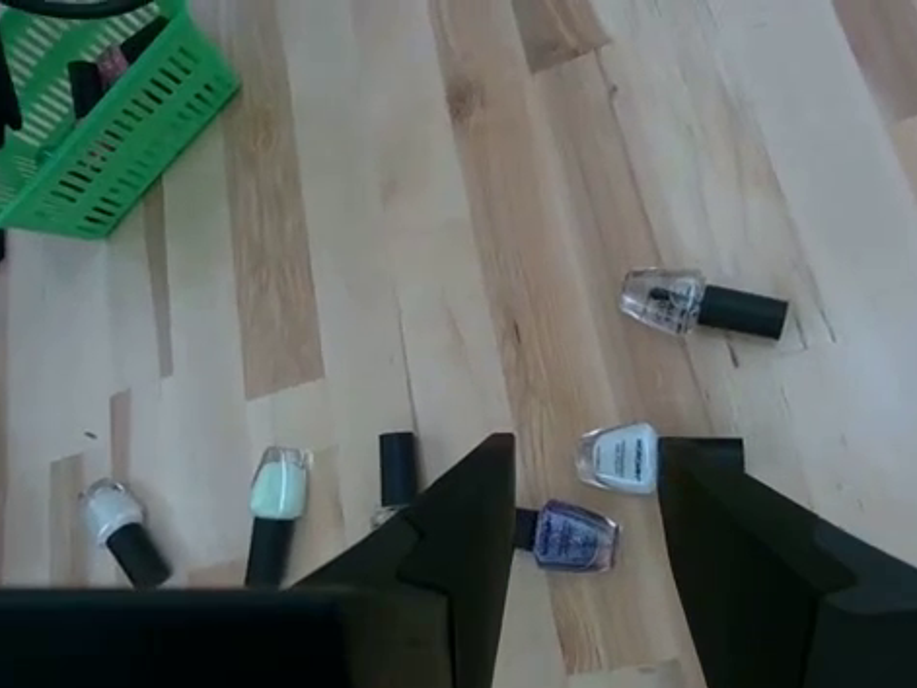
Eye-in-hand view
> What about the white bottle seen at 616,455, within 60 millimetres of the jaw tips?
no
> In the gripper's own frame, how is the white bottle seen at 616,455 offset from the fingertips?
2.2 centimetres right / 6.4 centimetres down / 11.2 centimetres forward
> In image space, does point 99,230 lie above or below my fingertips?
above
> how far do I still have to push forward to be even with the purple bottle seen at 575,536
10.2 centimetres
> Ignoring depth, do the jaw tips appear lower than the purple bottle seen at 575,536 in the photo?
no
